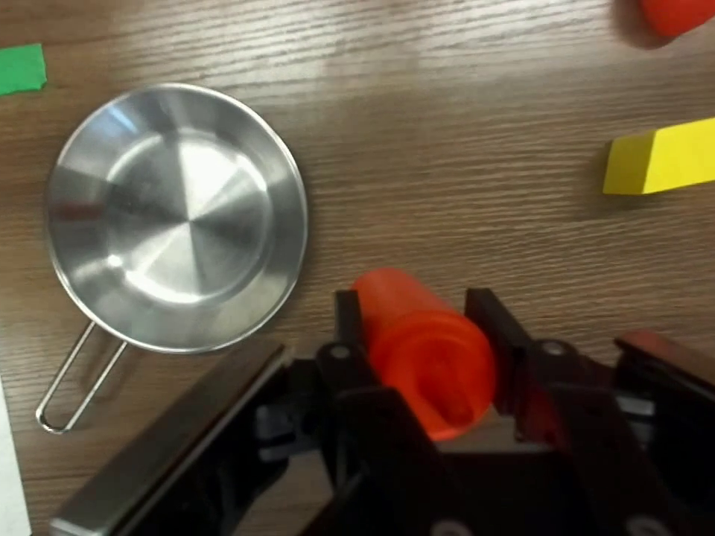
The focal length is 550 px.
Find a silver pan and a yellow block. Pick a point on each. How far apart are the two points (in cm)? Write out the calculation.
Silver pan: at (178, 224), depth: about 30.7 cm
Yellow block: at (681, 155), depth: about 25.7 cm
Difference across the image: about 25.2 cm
Depth difference = 30.7 - 25.7 = 5.0 cm
Total distance = sqrt(difference across the image^2 + depth difference^2) = sqrt(25.2^2 + 5.0^2) = 25.7 cm
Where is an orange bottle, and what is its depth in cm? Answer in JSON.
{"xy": [430, 348], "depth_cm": 12.7}
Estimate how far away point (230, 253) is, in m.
0.309
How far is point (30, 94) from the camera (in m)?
0.307
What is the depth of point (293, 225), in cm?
29.4
